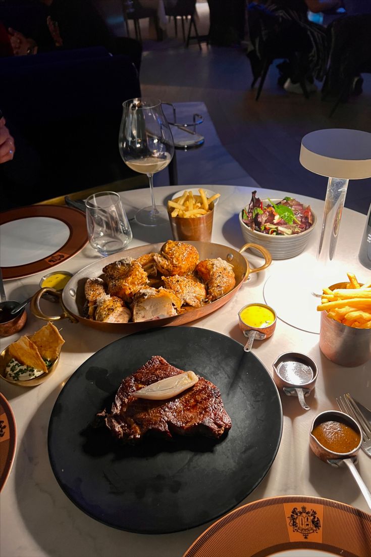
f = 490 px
**depth of the black plate at (165, 465)
Give it in centimetres. Tell me briefly.**
Somewhere near 53.9cm.

**Is the distance from the camera to the copper pan greater than the distance to the point at (7, 423)?**
Yes

**Out of the grilled steak at (168, 411) and the white ceramic bowl at (277, 241), which is closer in? Tell me briefly.**
The grilled steak sits closer.

**Depth estimate for the wine glass at (146, 147), please. Give it in centimetres. Tell me briefly.**
It's roughly 95.3cm from the lens.

**Tell me how far into the scene the onion slice on steak at (167, 387) sits, measured from the camera. Give it in centimetres. Tell me briefly.**
58.3cm.

**depth of the point at (146, 340)
Give it in centimetres. Tell me briefly.**
Depth: 67.2cm.

**What's the as-the-crow-flies distance from the wine glass at (146, 147) to the grilled steak at (168, 411) in centimetres? Tell me briefly.**
approx 56.3cm

